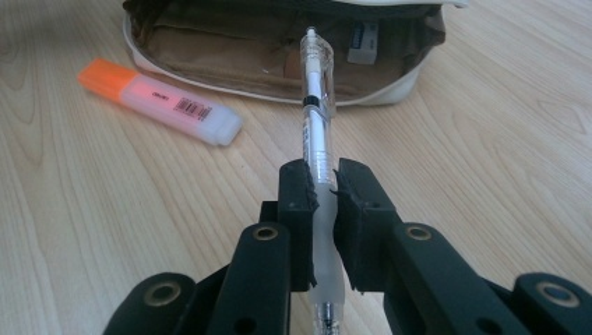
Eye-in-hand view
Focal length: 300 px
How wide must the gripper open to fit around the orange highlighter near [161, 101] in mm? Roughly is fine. Around 25 millimetres, I'd say.
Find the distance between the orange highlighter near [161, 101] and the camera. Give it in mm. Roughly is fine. Around 191 millimetres.
